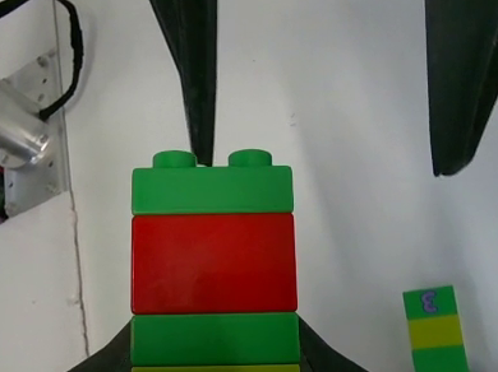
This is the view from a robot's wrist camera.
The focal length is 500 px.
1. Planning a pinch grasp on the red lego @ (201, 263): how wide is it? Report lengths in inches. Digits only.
0.7
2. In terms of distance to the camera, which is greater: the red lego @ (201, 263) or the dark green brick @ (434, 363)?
dark green brick
